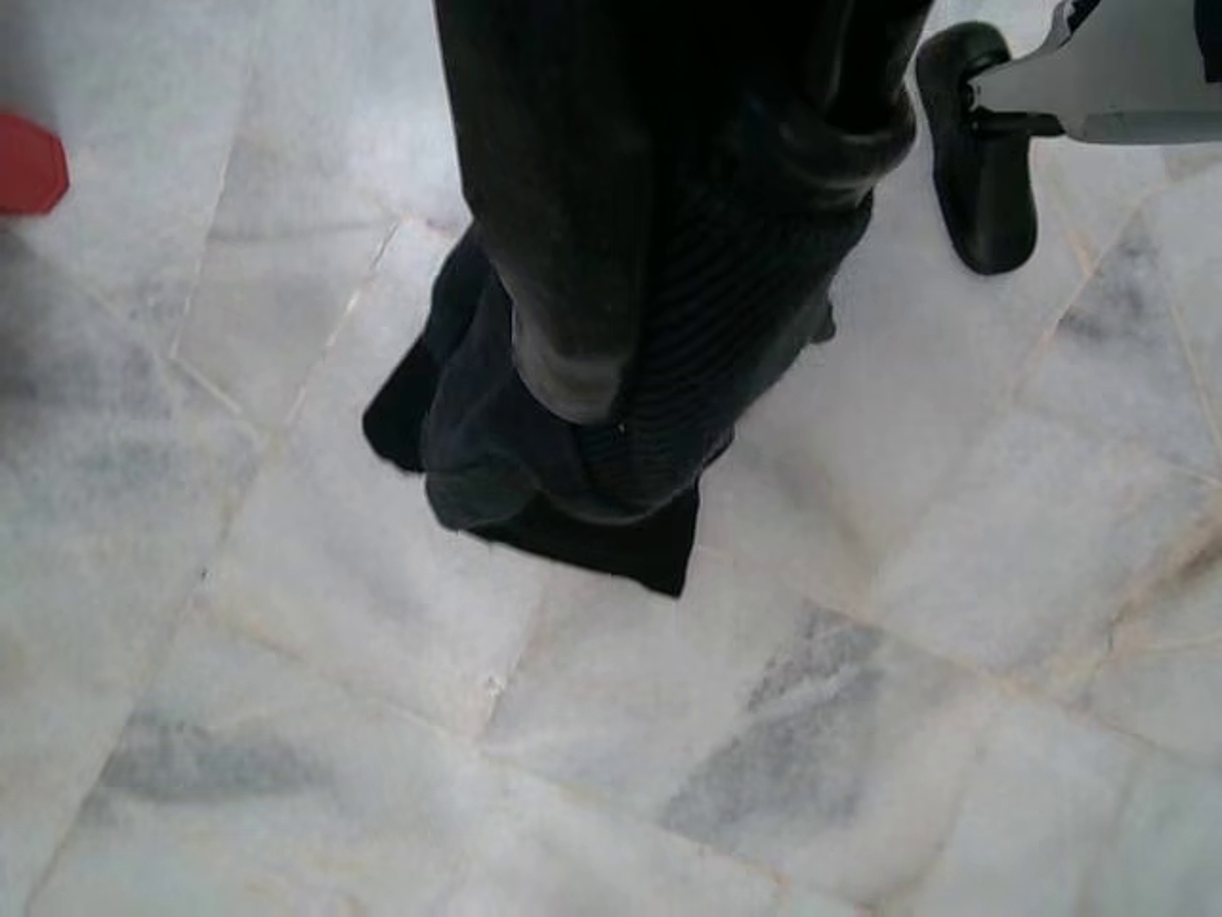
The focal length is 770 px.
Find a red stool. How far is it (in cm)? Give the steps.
Position in the image: (31, 151)
Endpoints: (34, 125), (34, 213)
Apparent size = 213 - 125 = 88 px
Actual size ≈ 6.1 cm
Distance = focal length * actual size / apparent size = 770 * 6.1 / 88 = 53.4 cm
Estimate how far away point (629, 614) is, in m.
0.652
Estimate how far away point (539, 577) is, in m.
0.643
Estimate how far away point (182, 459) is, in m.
0.615
